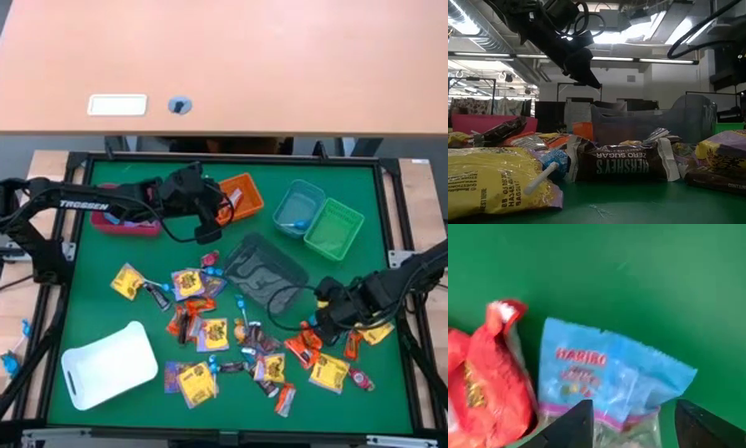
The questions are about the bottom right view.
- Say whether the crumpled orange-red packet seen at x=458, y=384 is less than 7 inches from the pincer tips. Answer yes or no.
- yes
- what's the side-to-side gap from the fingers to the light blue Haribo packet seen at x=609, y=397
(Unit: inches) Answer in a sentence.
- The left/right gap between the gripper fingers and the light blue Haribo packet seen at x=609, y=397 measures 0.5 inches to the left.
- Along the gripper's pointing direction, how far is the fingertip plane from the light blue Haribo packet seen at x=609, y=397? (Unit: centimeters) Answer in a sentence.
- The forward distance from the fingertips along the gripper's pointing direction to the light blue Haribo packet seen at x=609, y=397 is 1.9 centimeters.
